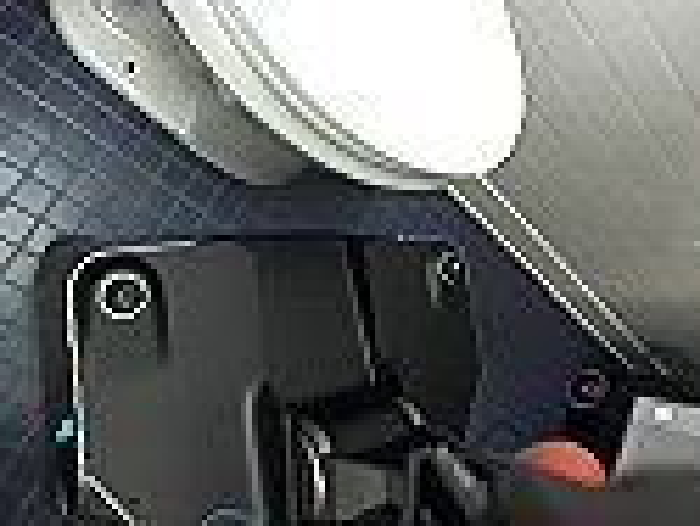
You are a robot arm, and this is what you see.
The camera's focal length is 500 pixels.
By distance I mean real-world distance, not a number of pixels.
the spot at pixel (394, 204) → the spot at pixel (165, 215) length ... 54.1 centimetres.
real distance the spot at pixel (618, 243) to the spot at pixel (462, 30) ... 82.5 centimetres.
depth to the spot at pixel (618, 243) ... 125.1 centimetres.
